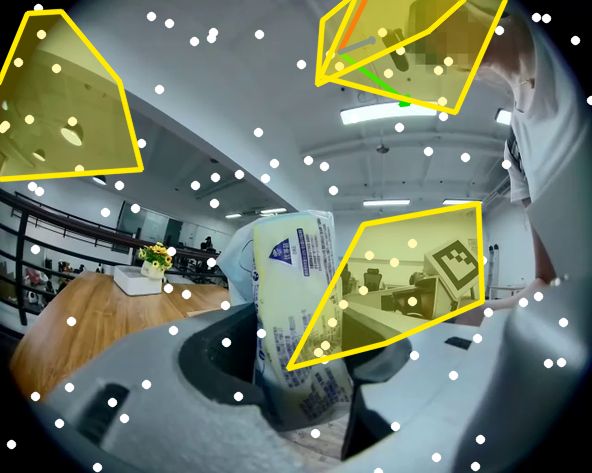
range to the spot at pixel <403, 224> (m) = 4.0
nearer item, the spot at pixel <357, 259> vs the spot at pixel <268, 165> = spot at pixel <268, 165>
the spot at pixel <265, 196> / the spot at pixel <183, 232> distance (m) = 4.0
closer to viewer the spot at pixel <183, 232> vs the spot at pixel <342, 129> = spot at pixel <342, 129>
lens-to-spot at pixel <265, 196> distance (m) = 5.1
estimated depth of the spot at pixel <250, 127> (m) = 1.7
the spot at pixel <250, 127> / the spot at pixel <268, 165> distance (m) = 0.6
